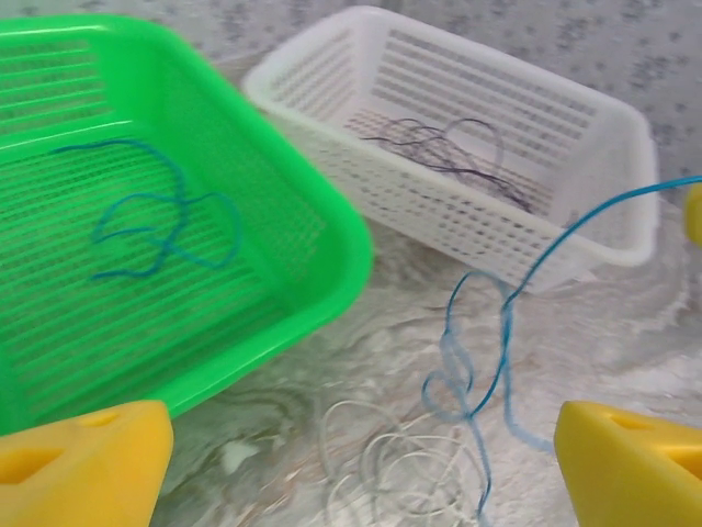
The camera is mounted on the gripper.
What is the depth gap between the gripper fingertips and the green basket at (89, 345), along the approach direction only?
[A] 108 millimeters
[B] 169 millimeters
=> B
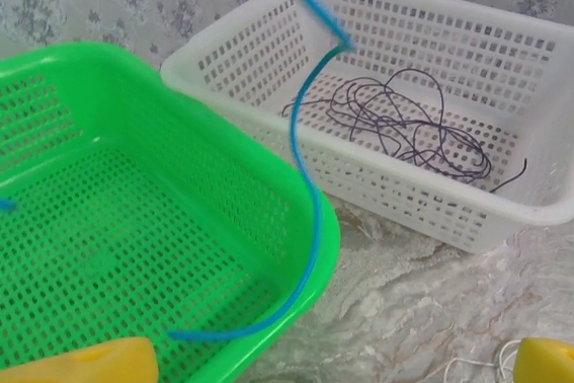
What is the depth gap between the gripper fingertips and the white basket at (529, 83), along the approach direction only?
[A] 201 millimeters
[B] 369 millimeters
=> B
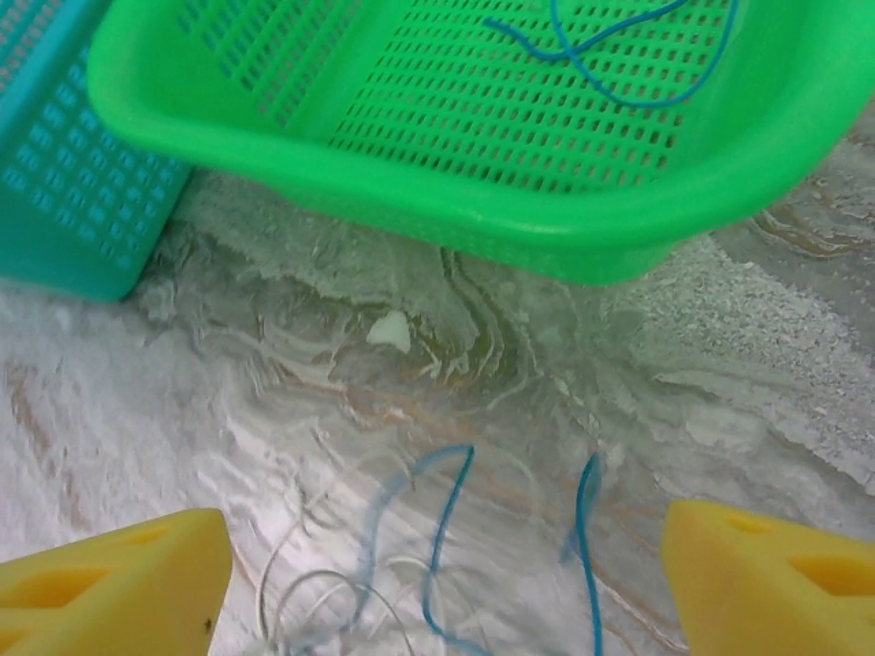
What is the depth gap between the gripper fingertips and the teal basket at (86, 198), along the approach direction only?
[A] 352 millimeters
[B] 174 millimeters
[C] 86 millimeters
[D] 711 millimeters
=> B
